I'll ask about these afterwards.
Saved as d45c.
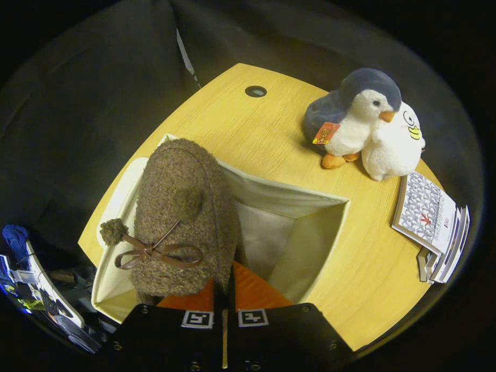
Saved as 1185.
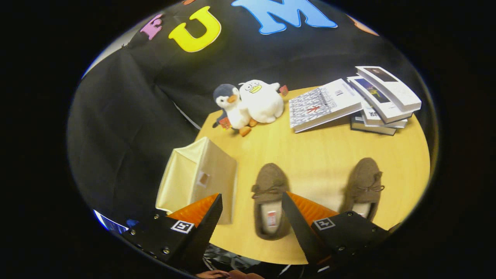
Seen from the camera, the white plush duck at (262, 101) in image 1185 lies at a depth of 0.36 m.
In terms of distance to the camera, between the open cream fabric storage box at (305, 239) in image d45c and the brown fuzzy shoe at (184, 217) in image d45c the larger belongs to the open cream fabric storage box.
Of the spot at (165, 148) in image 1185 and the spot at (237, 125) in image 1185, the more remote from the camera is the spot at (165, 148) in image 1185.
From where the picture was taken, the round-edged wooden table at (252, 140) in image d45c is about 0.34 m away.
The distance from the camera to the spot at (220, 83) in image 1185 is 0.58 m.
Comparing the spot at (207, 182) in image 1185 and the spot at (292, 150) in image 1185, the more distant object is the spot at (292, 150) in image 1185.
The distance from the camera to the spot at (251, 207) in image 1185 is 0.26 m.
